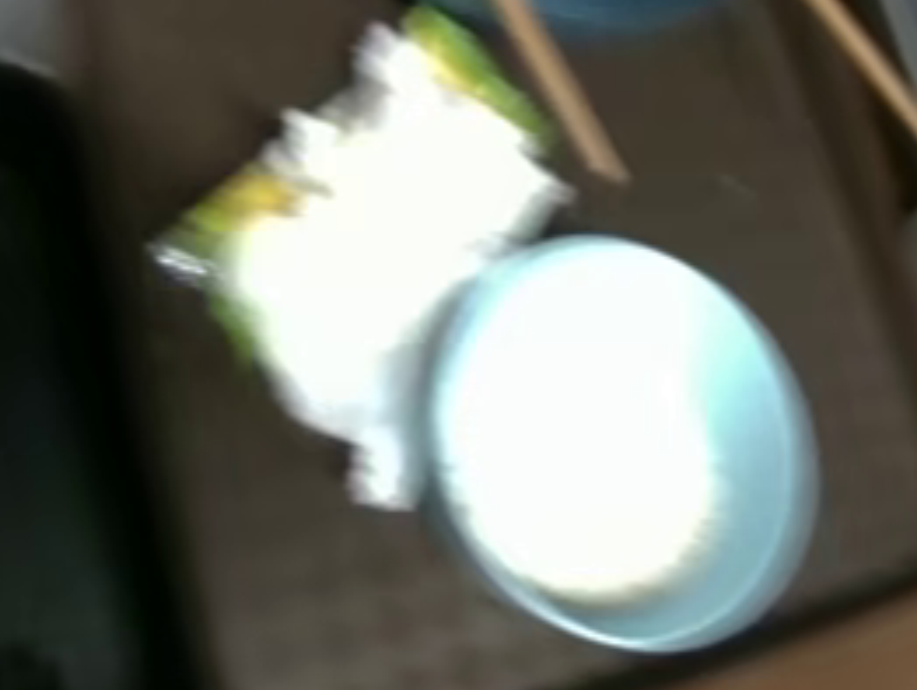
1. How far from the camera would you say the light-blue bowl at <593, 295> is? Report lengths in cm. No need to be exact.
Roughly 37 centimetres from the viewpoint.
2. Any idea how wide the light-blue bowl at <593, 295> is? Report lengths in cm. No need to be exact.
I'd say 13 centimetres.
